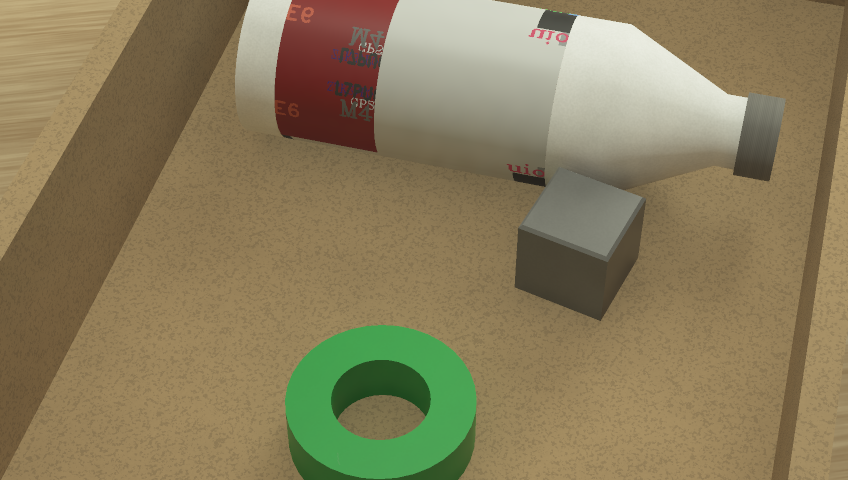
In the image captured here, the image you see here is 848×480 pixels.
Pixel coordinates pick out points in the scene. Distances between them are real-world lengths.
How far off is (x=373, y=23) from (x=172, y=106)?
8.8 centimetres

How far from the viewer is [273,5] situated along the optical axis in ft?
1.994

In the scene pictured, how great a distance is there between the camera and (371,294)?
598mm

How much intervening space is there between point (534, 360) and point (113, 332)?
5.72 inches

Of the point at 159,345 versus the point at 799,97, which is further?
the point at 799,97

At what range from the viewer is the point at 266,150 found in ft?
2.120

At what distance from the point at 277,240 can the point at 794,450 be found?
22.3 centimetres

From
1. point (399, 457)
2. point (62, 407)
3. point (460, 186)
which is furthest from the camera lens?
point (460, 186)

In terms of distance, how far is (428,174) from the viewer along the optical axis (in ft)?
2.091

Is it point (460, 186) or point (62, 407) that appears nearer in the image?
point (62, 407)

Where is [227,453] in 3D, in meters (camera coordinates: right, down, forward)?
(-0.064, 0.069, 0.552)

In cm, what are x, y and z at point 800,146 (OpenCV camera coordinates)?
(14.4, -3.6, 64.7)

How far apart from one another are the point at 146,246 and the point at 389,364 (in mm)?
113

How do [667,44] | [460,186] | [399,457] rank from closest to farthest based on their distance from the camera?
[399,457] → [460,186] → [667,44]

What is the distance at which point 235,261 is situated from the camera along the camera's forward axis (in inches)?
23.94

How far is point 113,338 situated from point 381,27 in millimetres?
143

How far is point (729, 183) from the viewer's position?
63.4cm

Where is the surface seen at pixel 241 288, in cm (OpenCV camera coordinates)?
(-6.4, 1.7, 60.0)

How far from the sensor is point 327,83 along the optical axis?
0.603 m

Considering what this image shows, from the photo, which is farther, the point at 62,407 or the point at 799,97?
the point at 799,97

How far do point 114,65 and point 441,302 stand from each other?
0.455 feet

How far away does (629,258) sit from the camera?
595 millimetres

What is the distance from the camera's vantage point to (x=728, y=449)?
553 mm
